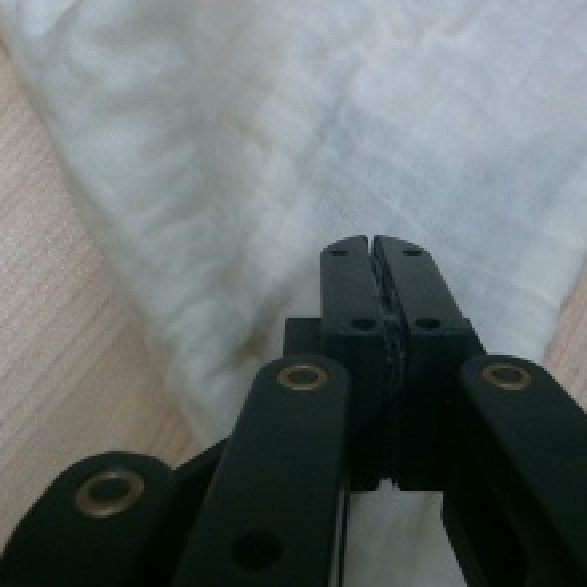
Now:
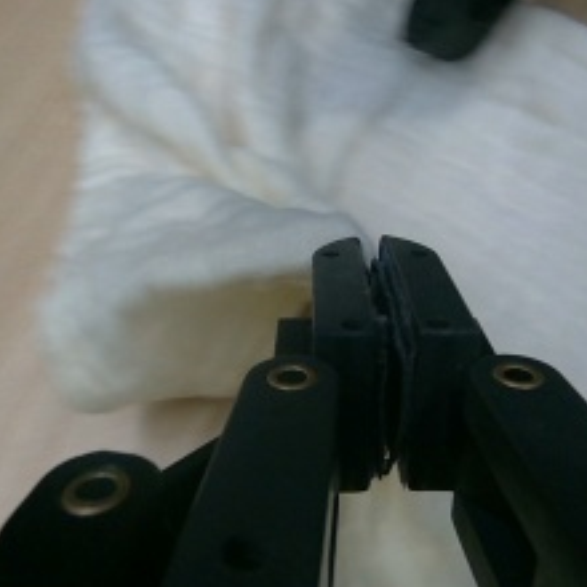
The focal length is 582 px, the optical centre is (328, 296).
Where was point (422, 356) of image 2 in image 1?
on the gripper
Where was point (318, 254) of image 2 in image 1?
on the gripper
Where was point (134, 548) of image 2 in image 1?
on the gripper
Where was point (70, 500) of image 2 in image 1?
on the gripper
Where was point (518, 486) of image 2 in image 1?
on the gripper
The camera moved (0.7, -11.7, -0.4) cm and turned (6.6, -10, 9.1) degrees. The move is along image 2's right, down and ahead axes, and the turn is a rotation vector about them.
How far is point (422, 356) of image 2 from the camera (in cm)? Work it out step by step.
In image 1: it moves with the camera, so can't triangulate
Depth ≈ 7.9 cm
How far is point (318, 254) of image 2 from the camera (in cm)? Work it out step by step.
In image 1: it moves with the camera, so can't triangulate
Depth ≈ 10.2 cm
